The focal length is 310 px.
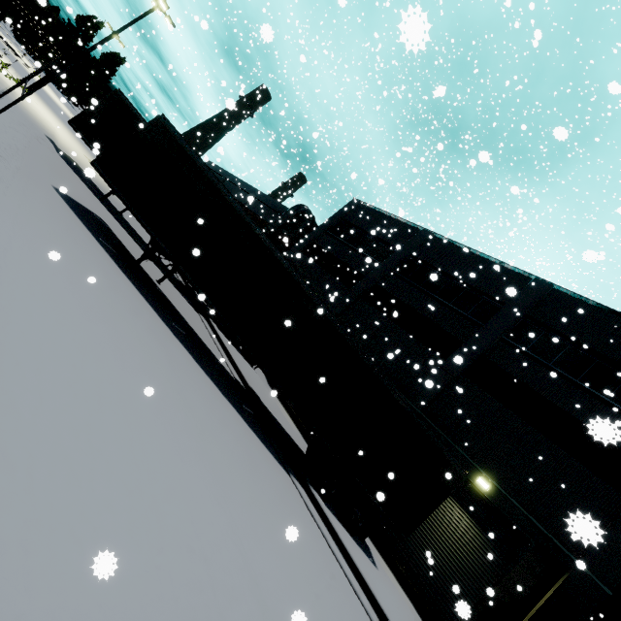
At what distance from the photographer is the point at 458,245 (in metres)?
20.6

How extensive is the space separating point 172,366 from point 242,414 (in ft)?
9.99

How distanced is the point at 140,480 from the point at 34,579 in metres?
1.63

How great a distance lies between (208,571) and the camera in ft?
12.4

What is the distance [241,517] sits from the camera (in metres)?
5.29

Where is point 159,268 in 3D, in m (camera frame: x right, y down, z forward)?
(-7.50, -2.10, 15.44)

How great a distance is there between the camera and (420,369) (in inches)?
659

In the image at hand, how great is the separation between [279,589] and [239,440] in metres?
3.51

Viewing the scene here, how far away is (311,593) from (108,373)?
5.22m

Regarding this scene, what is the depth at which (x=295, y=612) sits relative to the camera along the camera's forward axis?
1682mm

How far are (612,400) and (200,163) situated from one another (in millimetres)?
18683

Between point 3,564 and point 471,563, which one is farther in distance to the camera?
point 471,563

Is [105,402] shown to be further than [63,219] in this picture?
No

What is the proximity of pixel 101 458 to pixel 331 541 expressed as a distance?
680 centimetres

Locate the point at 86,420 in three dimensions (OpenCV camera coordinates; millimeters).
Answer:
(-2760, 1359, 3832)

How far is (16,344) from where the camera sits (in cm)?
373

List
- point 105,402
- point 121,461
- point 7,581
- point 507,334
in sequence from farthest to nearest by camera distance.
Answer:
point 507,334
point 105,402
point 121,461
point 7,581

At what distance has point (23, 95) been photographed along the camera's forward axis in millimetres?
6406

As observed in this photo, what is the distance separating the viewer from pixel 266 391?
14586 millimetres

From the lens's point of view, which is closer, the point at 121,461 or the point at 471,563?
the point at 121,461

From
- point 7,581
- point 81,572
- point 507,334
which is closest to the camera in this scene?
point 7,581

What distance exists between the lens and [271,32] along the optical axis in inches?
128

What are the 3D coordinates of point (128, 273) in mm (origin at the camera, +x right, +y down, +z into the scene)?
(-5914, -1214, 10094)
